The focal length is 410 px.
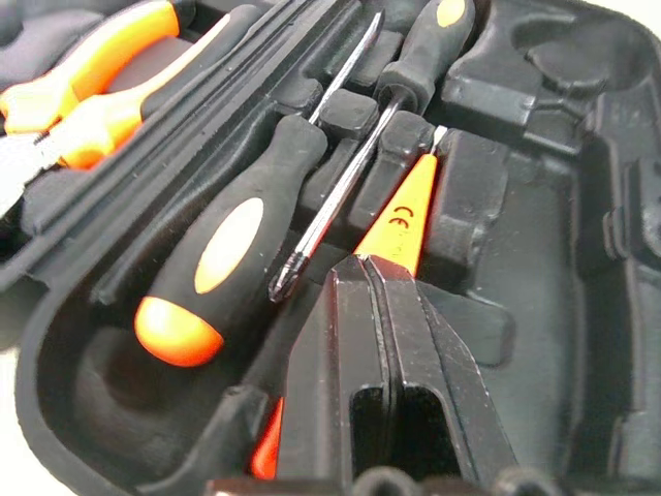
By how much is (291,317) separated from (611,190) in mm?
109

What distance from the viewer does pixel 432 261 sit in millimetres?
118

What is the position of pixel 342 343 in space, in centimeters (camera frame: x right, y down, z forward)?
(0.2, 1.6, 6.9)

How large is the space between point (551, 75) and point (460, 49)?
4.0cm

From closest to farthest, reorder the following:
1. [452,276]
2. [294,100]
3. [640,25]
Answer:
1. [452,276]
2. [294,100]
3. [640,25]

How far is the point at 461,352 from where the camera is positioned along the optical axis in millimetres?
77

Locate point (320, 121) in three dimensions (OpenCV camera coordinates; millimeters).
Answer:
(-3, -43, 135)

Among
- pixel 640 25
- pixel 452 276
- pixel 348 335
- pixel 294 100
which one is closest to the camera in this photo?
pixel 348 335

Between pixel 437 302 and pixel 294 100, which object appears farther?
pixel 294 100

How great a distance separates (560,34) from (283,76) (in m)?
0.14

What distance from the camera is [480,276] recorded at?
0.12 metres

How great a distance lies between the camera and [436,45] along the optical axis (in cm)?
16.3

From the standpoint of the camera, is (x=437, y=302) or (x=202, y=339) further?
(x=437, y=302)

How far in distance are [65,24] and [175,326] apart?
0.445 ft

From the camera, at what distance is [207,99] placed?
0.13 m

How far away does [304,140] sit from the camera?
12.8cm

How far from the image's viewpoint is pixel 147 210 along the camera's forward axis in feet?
0.34

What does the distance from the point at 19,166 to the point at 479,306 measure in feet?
0.45

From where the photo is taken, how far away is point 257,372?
102 millimetres

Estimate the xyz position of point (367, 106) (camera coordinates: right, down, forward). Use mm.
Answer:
(13, -49, 138)

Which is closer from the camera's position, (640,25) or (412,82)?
(412,82)

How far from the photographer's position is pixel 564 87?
16.5 centimetres

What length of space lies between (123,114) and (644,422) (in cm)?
15.8
